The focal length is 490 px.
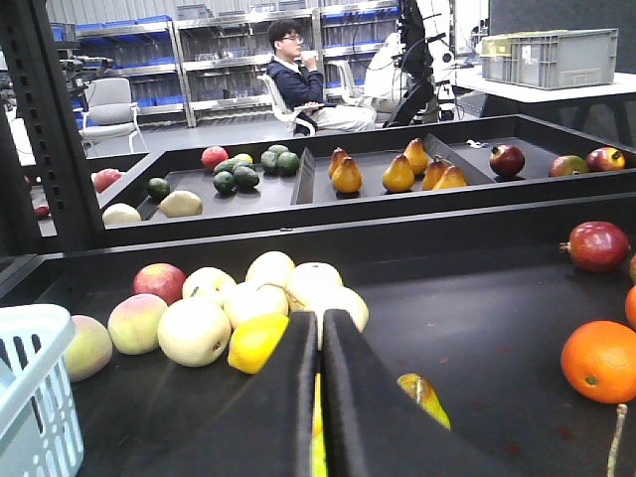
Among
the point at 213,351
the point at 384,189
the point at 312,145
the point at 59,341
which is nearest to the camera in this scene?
the point at 59,341

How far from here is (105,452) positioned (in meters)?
0.492

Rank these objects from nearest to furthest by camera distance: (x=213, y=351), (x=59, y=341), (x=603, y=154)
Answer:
(x=59, y=341) < (x=213, y=351) < (x=603, y=154)

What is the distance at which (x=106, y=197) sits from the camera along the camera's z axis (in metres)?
1.114

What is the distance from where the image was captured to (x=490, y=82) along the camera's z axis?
100.98 inches

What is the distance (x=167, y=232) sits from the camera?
2.994ft

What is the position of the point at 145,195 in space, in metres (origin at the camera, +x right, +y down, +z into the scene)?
(-0.448, -0.076, 1.305)

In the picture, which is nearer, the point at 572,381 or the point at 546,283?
the point at 572,381

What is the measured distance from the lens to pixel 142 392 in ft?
1.890

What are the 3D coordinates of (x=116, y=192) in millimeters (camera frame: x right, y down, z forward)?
(-462, -74, 1153)

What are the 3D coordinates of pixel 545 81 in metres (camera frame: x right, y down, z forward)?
(0.979, -0.607, 2.110)

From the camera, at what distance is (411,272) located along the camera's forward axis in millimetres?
790

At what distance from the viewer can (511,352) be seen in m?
0.576

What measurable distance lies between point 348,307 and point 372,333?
0.081 metres

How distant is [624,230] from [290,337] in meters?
0.906

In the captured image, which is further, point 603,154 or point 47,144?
point 603,154

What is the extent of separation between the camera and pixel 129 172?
131.9 centimetres

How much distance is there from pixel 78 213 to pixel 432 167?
707 millimetres

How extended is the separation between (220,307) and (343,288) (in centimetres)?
15.7

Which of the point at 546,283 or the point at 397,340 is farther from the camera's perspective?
the point at 546,283

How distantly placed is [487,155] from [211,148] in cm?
82.9

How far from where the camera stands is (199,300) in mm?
615

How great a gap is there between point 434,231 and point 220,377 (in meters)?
0.429
